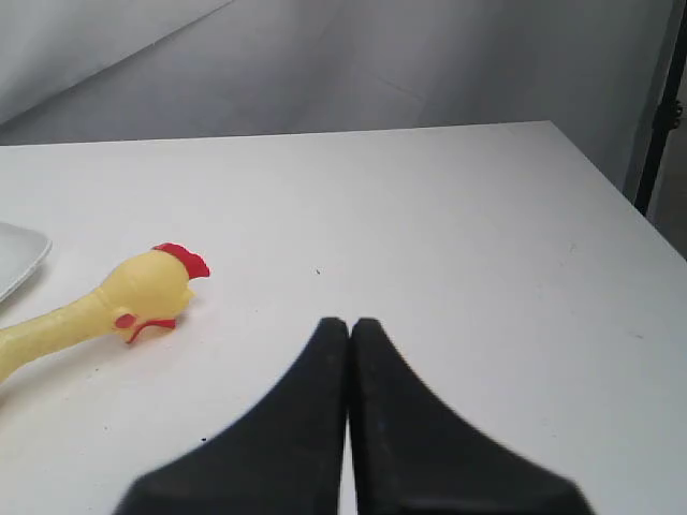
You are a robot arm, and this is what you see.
The real-world distance between the point at (x=680, y=347) and the dark stand pole at pixel (x=659, y=117) is approximately 535 millimetres.
The real-world distance between the point at (x=571, y=204) and the point at (x=474, y=165) is approximately 111 millimetres.
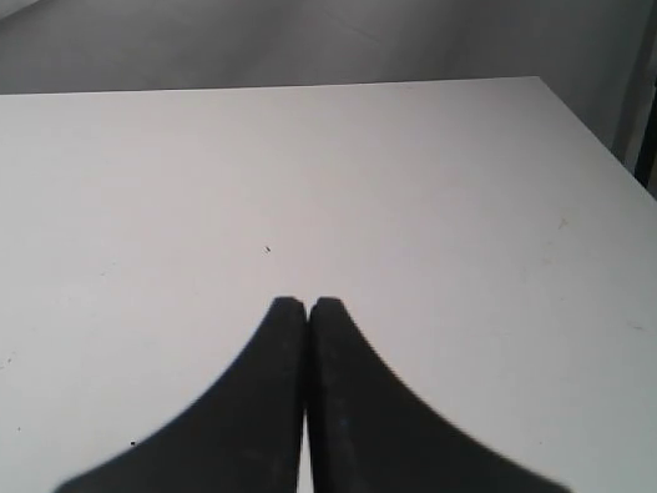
The real-world distance between the point at (x=333, y=65) and the point at (x=26, y=25) is approximately 402 millimetres.
The real-world distance between the point at (x=575, y=310) and the point at (x=405, y=65) is approximately 530 millimetres.
